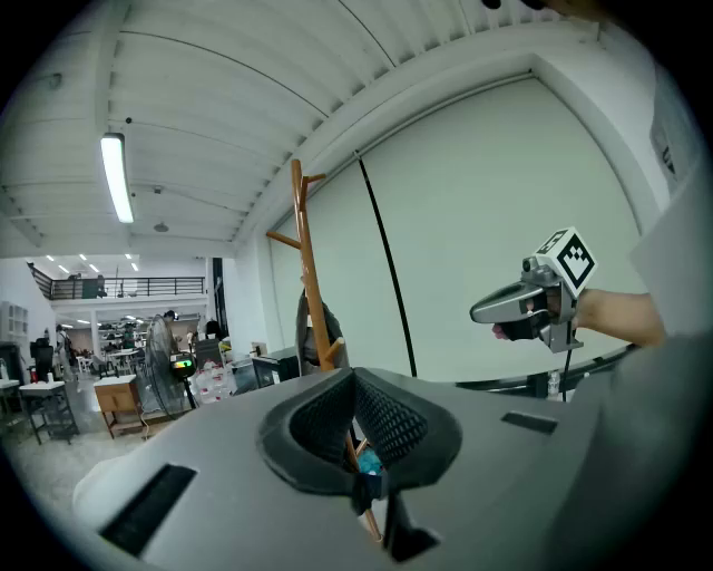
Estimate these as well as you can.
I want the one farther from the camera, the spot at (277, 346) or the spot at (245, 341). the spot at (245, 341)
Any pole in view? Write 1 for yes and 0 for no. 1
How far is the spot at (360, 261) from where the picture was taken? 1.36 m
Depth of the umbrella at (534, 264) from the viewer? not visible
